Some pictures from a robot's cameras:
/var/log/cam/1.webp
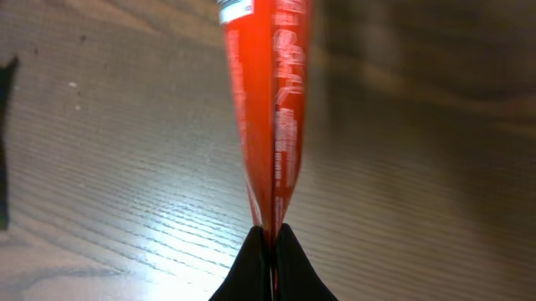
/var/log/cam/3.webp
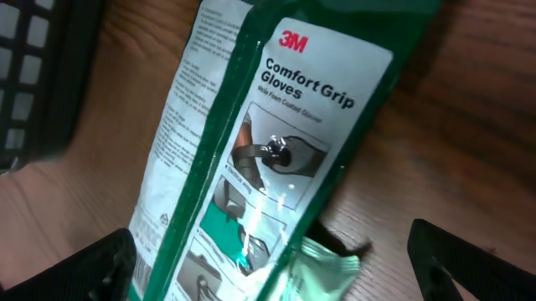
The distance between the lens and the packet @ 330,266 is 0.148 metres.
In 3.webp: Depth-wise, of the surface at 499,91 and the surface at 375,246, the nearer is the surface at 499,91.
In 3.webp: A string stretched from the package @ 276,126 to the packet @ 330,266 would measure 0.083 metres.
